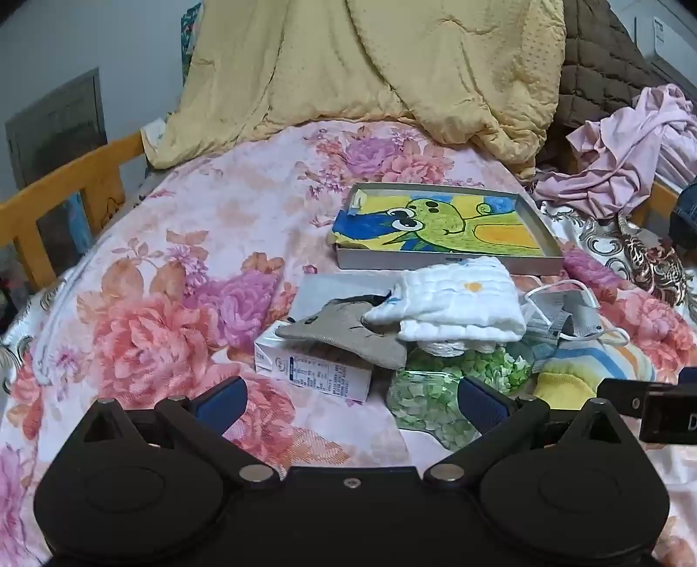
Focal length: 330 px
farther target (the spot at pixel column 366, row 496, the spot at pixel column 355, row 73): The spot at pixel column 355, row 73
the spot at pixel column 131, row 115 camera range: 103.3 centimeters
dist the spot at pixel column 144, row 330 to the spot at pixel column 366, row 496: 30.2 centimeters
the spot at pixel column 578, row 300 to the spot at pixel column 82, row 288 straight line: 49.9 centimeters
